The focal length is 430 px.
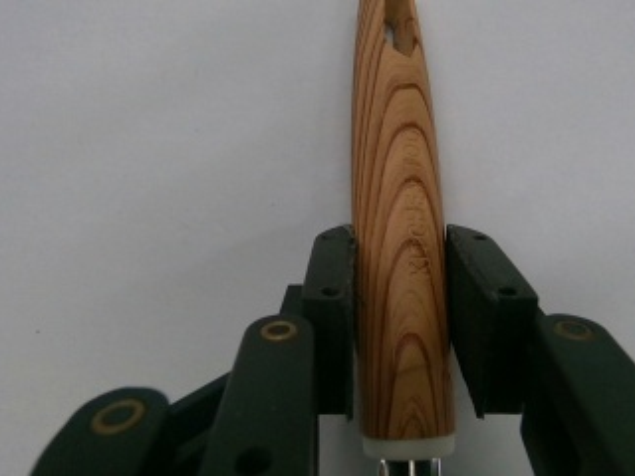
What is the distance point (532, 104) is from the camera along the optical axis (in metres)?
0.116

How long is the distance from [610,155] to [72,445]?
13.2 centimetres

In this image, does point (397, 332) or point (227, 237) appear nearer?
point (397, 332)

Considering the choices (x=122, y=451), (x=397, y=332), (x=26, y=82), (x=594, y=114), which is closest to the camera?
(x=122, y=451)

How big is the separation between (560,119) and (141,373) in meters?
0.130

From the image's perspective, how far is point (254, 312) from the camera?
0.367 feet

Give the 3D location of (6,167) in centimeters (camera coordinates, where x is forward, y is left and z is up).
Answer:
(13.0, 8.8, 2.0)

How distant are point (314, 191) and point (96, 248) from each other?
0.061 m

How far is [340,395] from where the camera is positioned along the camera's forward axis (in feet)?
0.252

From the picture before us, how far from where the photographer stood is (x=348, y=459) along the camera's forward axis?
0.095 meters

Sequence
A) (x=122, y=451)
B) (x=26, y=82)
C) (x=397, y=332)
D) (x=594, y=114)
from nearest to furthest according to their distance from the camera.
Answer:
(x=122, y=451) < (x=397, y=332) < (x=594, y=114) < (x=26, y=82)

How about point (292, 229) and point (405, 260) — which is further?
point (292, 229)

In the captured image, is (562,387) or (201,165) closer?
(562,387)

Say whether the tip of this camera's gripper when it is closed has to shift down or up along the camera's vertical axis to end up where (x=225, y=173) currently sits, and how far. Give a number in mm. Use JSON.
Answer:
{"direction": "up", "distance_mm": 25}

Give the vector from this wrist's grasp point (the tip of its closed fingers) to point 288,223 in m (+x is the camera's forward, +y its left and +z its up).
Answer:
(0.004, 0.027, 0.012)

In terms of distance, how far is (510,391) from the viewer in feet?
0.246

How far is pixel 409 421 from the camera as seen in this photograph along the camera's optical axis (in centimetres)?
8.4

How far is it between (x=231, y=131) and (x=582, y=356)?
10.2 centimetres

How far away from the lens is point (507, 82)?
11.8 centimetres

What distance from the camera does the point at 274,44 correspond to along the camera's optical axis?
12.9 centimetres

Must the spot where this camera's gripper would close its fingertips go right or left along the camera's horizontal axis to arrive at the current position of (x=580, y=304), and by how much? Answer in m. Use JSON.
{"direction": "right", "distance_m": 0.047}

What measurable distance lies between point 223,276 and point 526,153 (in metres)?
0.088

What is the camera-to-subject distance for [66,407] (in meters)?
0.112

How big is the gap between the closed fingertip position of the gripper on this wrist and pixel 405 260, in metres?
0.024

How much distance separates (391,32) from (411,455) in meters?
0.091

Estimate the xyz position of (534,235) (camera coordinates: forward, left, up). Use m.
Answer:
(0.109, -0.057, 0.001)

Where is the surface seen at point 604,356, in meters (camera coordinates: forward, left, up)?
(0.060, -0.043, -0.018)
